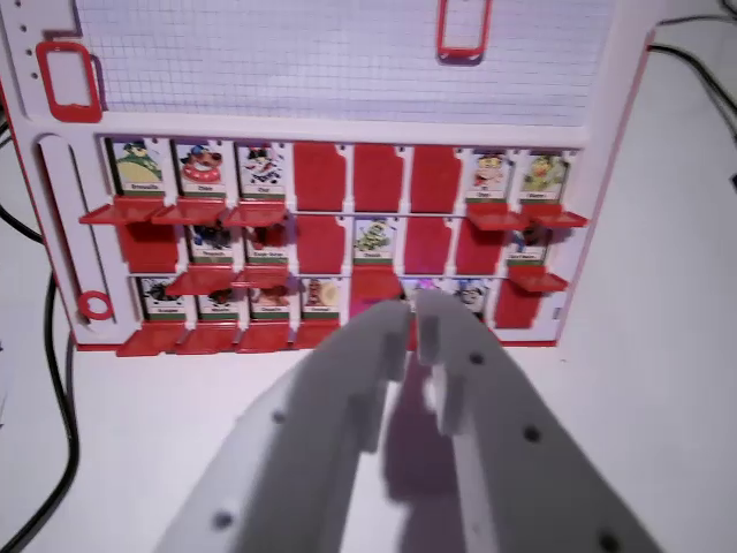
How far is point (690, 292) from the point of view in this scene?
30.4 cm

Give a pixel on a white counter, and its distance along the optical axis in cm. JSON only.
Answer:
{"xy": [668, 380], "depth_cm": 27.7}

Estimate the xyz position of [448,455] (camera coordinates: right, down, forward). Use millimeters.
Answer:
(48, 120, 247)

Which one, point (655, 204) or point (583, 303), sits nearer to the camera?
point (583, 303)

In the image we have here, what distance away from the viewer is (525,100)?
0.673 ft

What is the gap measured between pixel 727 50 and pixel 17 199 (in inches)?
26.42

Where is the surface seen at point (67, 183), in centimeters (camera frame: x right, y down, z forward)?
(-15.5, -4.0, 20.5)

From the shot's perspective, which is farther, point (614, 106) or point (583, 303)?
point (583, 303)

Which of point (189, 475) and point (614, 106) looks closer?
point (614, 106)

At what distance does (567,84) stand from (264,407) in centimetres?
21.2

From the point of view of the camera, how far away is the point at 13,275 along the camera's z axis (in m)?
0.269

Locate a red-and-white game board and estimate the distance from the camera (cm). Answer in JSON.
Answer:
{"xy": [334, 127], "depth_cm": 20.4}

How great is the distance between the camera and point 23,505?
0.222 meters

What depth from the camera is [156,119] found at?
0.197 m

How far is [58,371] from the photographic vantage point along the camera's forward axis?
0.821 feet

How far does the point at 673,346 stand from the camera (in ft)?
0.940

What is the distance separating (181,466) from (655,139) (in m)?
0.453

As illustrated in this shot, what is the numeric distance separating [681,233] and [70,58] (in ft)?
1.378

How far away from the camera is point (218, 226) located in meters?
0.228
